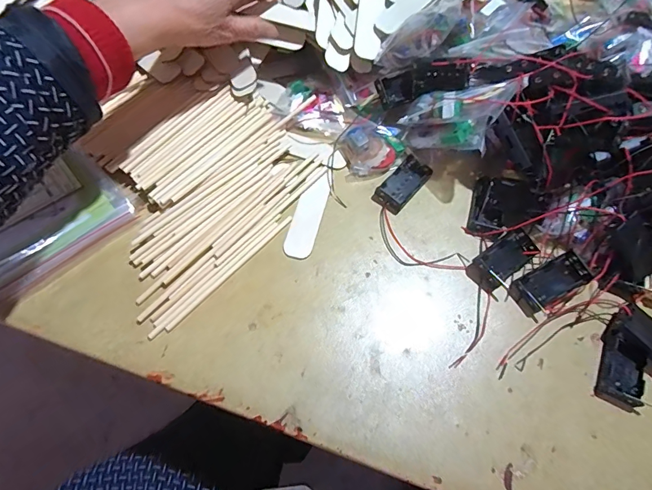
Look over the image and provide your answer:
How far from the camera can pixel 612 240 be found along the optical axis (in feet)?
1.228

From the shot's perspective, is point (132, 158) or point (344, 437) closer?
point (344, 437)

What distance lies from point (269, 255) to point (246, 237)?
0.091 ft

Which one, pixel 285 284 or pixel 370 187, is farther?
pixel 370 187

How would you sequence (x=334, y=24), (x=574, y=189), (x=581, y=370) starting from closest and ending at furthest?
(x=581, y=370), (x=574, y=189), (x=334, y=24)

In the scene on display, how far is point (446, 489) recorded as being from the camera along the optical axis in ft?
1.003

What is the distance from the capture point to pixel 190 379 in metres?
0.331

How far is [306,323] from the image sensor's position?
0.358m

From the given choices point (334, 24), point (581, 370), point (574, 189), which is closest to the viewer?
point (581, 370)

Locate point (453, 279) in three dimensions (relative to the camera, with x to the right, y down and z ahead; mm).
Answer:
(120, 32, 380)

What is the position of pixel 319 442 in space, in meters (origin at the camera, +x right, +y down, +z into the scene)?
(-0.005, 0.153, 0.315)

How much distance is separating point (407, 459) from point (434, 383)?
2.46 inches

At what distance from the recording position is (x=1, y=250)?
35.6 cm

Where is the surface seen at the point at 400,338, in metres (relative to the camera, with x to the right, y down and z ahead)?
(0.064, 0.081, 0.352)

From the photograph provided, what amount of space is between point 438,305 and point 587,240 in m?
0.162

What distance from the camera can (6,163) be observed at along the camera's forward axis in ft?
0.877

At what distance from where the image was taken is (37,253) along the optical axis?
13.92 inches

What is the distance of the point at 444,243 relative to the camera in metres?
0.398

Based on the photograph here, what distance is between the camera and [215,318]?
355 millimetres

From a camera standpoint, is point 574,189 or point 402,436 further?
point 574,189

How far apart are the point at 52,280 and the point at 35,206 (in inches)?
2.88

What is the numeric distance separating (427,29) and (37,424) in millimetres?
1179

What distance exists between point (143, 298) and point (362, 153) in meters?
0.249
